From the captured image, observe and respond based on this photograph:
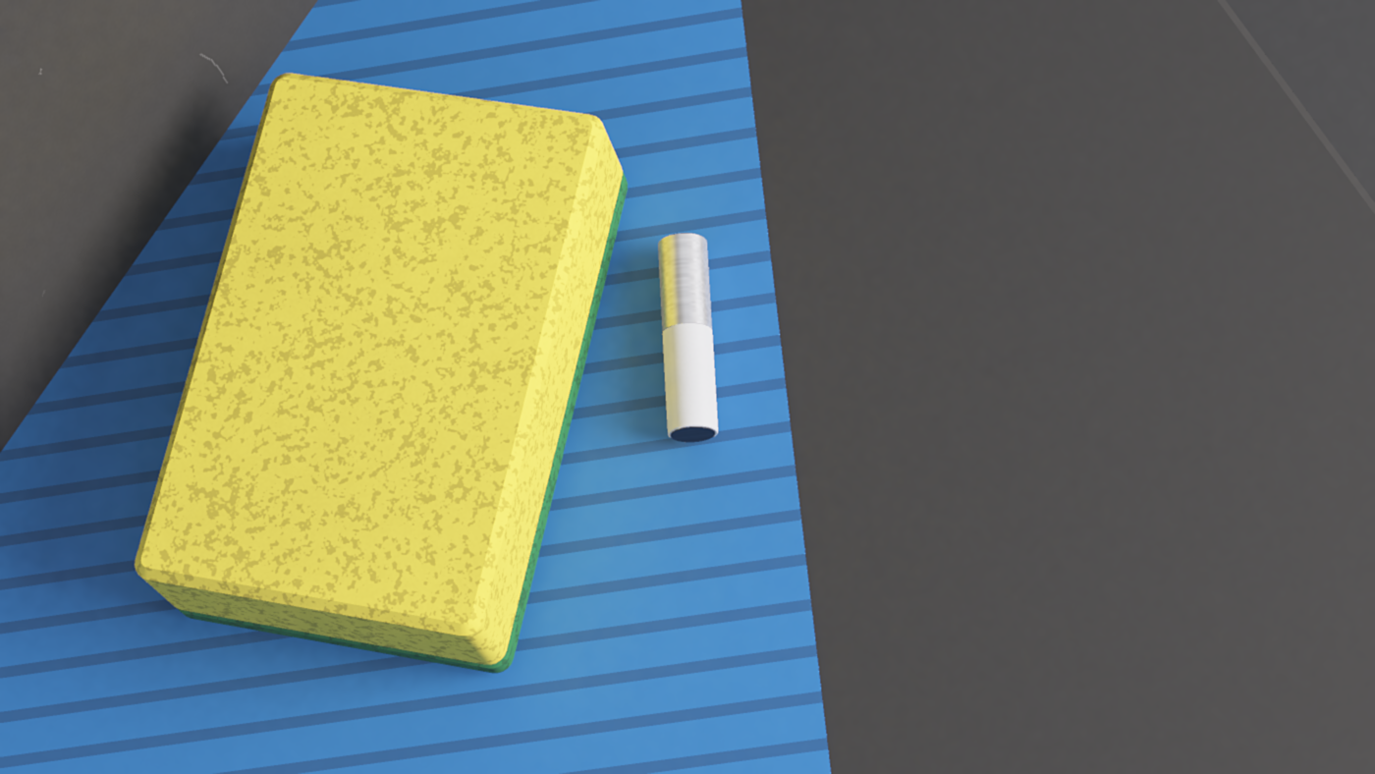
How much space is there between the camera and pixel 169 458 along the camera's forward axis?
0.634m

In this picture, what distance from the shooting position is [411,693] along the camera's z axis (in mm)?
643

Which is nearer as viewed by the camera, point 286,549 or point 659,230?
point 286,549

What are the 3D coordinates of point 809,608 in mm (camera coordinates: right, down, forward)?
(25, 46, 636)

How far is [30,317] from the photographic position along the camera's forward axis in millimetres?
660

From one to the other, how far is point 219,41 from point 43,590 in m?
0.125

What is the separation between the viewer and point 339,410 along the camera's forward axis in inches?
24.87

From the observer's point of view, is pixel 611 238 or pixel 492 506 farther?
pixel 611 238

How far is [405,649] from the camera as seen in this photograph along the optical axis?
63.7cm

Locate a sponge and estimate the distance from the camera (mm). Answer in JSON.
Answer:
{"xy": [387, 371], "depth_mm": 633}

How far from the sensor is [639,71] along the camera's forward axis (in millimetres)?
684

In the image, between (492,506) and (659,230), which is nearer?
(492,506)

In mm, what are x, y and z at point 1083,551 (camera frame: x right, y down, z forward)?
(81, 34, 631)

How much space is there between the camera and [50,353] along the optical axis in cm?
67.4

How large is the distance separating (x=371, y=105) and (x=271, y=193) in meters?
0.028

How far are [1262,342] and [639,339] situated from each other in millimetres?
131

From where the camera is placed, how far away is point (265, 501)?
2.058 feet

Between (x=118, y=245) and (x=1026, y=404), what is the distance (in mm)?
201
